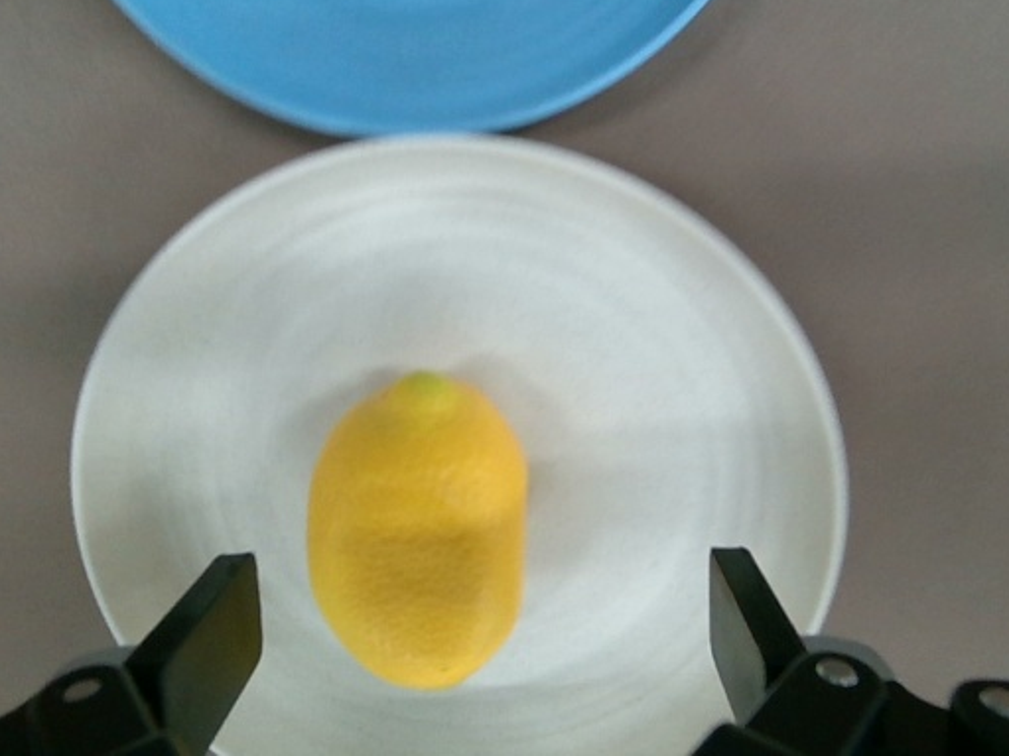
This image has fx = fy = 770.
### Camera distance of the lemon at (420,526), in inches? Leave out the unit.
8

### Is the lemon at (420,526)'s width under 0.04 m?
no

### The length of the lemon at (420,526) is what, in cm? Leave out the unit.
8

